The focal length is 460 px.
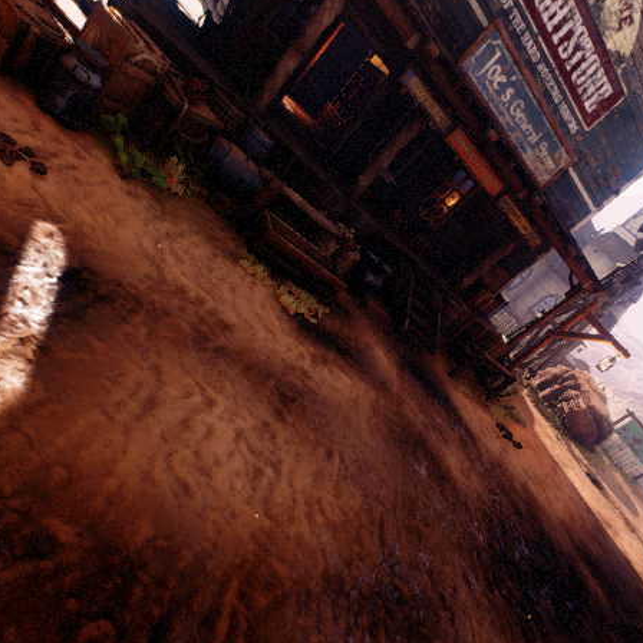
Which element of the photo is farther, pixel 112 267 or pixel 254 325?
pixel 254 325

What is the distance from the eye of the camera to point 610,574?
8.65 meters

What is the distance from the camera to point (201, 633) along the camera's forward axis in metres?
2.22

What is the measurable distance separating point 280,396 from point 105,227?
2246mm

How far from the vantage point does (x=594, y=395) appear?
18959mm

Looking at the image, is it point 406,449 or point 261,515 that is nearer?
point 261,515

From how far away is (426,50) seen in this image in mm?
7791

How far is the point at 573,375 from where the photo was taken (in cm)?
1976

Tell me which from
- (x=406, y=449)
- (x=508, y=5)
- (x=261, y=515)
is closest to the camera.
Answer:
(x=261, y=515)

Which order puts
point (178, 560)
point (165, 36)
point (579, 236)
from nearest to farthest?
point (178, 560)
point (165, 36)
point (579, 236)

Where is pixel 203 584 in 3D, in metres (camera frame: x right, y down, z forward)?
(-0.66, 1.49, 2.42)

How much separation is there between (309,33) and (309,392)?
5.91 meters

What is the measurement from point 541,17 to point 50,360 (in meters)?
11.5

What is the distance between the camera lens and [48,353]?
2.83m

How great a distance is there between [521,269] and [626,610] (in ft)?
30.8

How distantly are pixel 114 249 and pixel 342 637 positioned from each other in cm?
365

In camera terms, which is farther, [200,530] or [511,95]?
[511,95]

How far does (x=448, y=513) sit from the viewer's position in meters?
5.32

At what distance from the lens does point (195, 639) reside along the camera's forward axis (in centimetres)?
218

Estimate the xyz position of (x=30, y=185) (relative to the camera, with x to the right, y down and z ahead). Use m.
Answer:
(-2.44, -1.11, 3.97)

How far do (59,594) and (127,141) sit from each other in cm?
551

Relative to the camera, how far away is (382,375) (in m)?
7.06

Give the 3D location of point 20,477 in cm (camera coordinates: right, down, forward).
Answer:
(-148, 77, 216)
